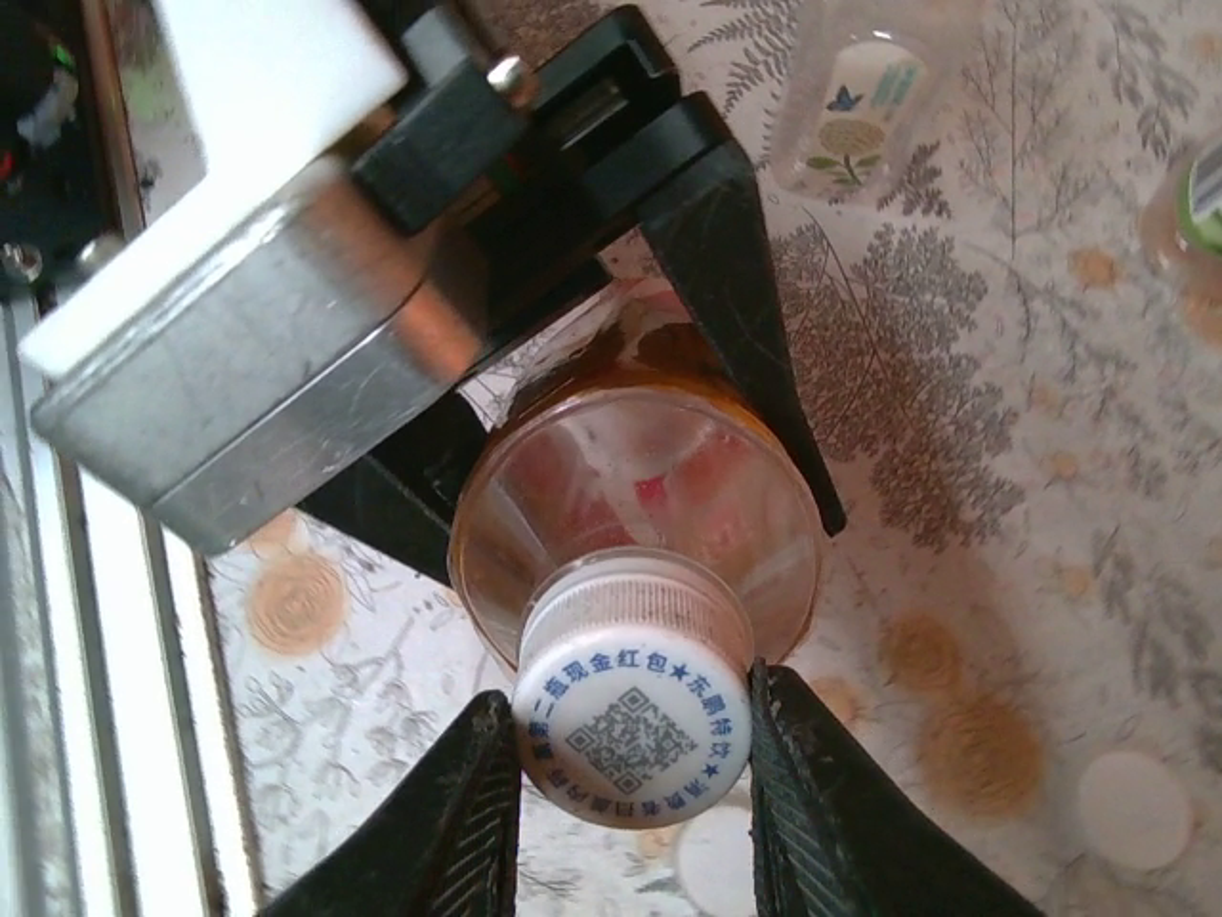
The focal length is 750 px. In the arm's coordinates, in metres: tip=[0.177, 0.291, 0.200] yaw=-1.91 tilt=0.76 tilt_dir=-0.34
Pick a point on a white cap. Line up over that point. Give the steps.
White cap: pixel (631, 696)
Spot straight below the gripper: (626, 698)
Offset right in the image ~ 0.000 m
Offset up in the image ~ 0.003 m
Image right, in the arm's axes = (cos(yaw), sin(yaw)) = (cos(-1.91), sin(-1.91)) = (-0.333, -0.943)
Image up, in the arm's axes = (-sin(yaw), cos(yaw)) = (0.943, -0.333)
Move = offset right * image right + offset up * image up = 0.000 * (-0.333, -0.943) + 0.003 * (0.943, -0.333) = (0.003, -0.001) m
Target = tip + move = (0.177, 0.291) + (0.003, -0.001) = (0.180, 0.290) m
Distance to move = sqrt(0.003**2 + (-0.001)**2) = 0.003 m
Lined up before moving (within 0.02 m)? 0.003 < 0.02, so yes
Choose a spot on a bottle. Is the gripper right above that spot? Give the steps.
Bottle: pixel (871, 62)
Spot straight below the gripper: (626, 698)
Offset right in the image ~ 0.085 m
Offset up in the image ~ 0.206 m
Image right, in the arm's axes = (cos(yaw), sin(yaw)) = (cos(-1.91), sin(-1.91)) = (-0.333, -0.943)
Image up, in the arm's axes = (-sin(yaw), cos(yaw)) = (0.943, -0.333)
Move = offset right * image right + offset up * image up = 0.085 * (-0.333, -0.943) + 0.206 * (0.943, -0.333) = (0.166, -0.149) m
Target = tip + move = (0.177, 0.291) + (0.166, -0.149) = (0.343, 0.142) m
Distance to move = sqrt(0.166**2 + (-0.149)**2) = 0.223 m
Lined up (within 0.02 m)? 0.223 >= 0.02, so no
